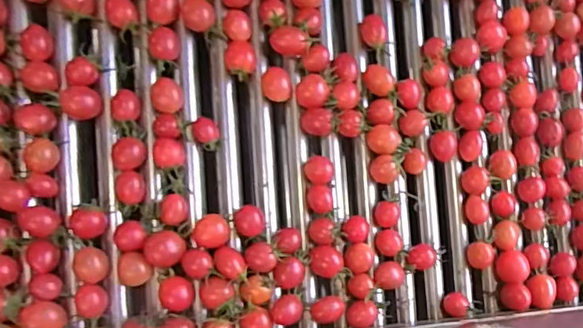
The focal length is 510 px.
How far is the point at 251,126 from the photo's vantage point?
0.495 m

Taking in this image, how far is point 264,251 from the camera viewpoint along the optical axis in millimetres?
453

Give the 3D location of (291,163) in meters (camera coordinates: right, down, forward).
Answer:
(0.004, 0.001, 0.495)

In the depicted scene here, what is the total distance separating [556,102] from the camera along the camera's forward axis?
20.46 inches

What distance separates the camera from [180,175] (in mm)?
472

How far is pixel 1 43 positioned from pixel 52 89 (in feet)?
0.161

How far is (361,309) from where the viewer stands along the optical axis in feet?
1.473

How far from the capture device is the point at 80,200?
469 mm

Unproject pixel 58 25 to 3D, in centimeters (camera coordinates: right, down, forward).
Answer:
(-18.2, -10.9, 48.5)

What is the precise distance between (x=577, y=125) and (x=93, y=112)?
0.470m

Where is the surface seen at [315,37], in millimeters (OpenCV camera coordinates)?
(27, -115, 495)

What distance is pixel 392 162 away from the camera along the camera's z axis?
1.557 feet

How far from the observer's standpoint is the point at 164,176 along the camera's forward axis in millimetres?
471

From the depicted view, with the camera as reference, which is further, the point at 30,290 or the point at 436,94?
the point at 436,94

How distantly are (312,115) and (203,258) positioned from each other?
6.37 inches

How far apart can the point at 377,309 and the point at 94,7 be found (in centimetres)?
35.6

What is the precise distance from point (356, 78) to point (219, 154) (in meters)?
0.147

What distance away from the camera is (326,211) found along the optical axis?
469 mm

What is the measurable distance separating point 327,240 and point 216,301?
0.108m

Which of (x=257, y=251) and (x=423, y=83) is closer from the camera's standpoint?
(x=257, y=251)
